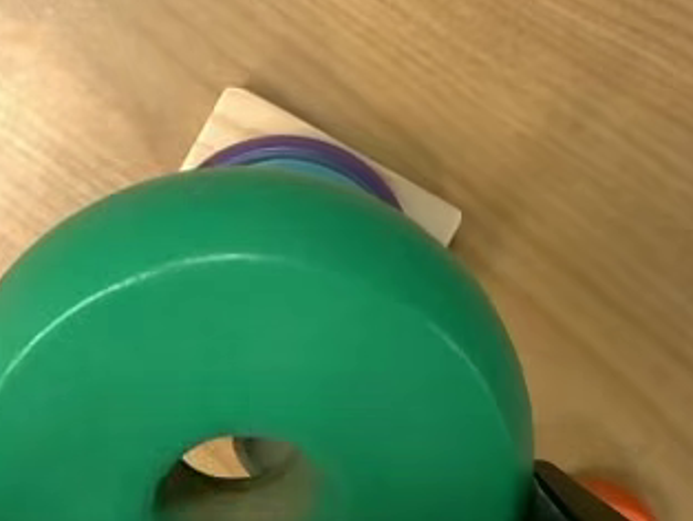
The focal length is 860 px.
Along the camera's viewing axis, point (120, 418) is 83 mm out.
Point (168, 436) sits 85 mm from the camera.
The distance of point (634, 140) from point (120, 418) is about 245 mm.
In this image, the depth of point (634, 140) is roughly 292 mm.
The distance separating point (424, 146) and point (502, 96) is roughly 30 mm.
